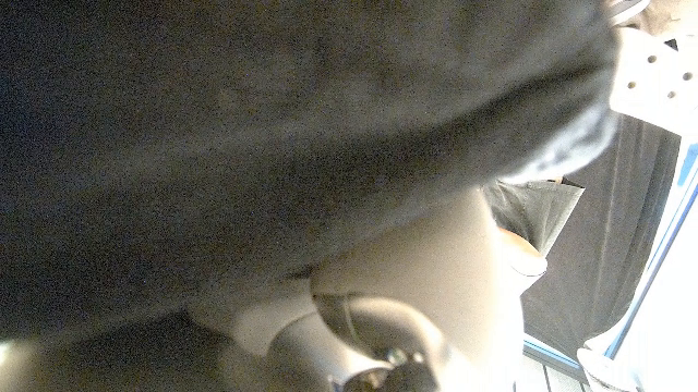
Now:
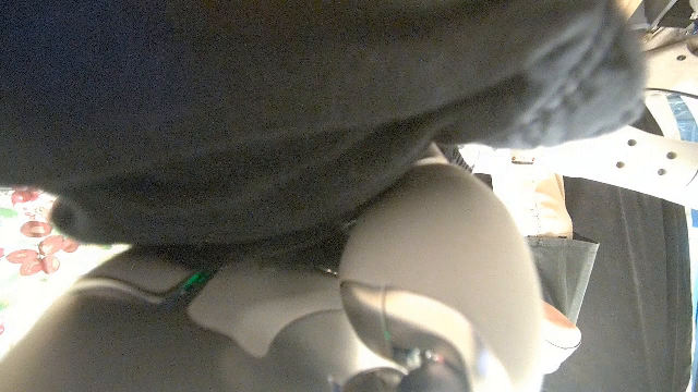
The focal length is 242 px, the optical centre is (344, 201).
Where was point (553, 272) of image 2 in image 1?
[535, 213]
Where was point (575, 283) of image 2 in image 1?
[553, 224]
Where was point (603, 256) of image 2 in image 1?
[586, 203]
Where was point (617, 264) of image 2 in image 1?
[597, 210]
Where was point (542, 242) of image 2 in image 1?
[531, 184]
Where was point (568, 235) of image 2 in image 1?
[558, 179]
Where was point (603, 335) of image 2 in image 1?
[565, 272]
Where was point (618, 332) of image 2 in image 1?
[579, 270]
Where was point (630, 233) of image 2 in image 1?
[618, 183]
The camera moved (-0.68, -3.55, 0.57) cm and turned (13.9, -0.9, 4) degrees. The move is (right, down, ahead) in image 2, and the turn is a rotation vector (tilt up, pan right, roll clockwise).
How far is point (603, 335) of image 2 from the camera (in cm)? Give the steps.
In image 1: (565, 272)
Lens distortion: small, but non-square pixels can throw off triangulation
Depth ≈ 130.3 cm
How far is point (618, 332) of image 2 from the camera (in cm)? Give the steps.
In image 1: (579, 270)
Lens distortion: small, but non-square pixels can throw off triangulation
Depth ≈ 126.9 cm
